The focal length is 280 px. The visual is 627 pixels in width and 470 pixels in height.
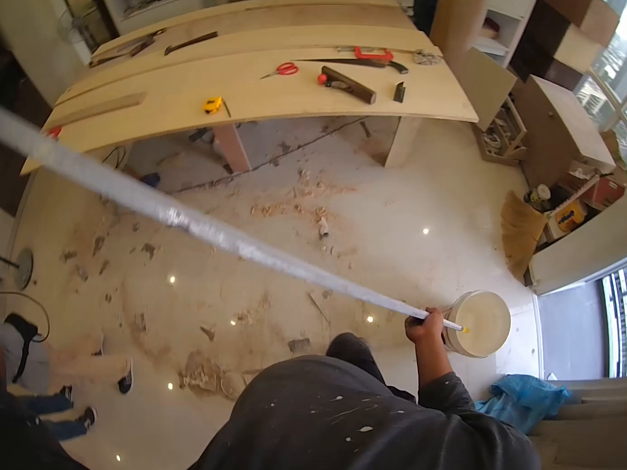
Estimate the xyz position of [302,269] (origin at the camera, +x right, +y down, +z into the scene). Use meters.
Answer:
(-0.012, 0.039, 0.308)

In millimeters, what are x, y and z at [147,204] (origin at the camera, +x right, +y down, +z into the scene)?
(-125, -23, 181)

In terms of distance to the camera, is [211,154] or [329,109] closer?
[329,109]

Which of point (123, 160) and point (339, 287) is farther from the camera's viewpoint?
point (123, 160)

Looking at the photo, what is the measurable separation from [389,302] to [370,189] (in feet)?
4.080

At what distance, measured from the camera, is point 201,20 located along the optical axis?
123.7 centimetres

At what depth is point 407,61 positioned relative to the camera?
1.003 metres

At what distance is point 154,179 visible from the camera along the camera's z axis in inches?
64.45

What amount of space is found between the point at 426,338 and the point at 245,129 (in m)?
1.753

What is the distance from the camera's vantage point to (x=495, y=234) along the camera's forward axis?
1.512 meters

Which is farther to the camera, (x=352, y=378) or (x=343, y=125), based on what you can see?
(x=343, y=125)

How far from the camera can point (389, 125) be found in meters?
1.844

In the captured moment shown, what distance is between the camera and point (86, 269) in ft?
4.581

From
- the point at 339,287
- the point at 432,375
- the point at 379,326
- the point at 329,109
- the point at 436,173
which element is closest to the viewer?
the point at 339,287

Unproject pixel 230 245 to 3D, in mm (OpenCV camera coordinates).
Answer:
(-74, 10, 240)

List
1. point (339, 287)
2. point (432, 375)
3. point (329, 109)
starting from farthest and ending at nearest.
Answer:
1. point (329, 109)
2. point (432, 375)
3. point (339, 287)

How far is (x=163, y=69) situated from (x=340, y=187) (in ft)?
3.913

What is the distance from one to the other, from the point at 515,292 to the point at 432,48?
1.405 metres

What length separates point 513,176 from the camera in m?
1.620

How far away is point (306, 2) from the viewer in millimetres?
1305

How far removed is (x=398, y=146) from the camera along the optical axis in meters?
1.496

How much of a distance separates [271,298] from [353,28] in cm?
149.2

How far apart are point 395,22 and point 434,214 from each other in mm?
1168
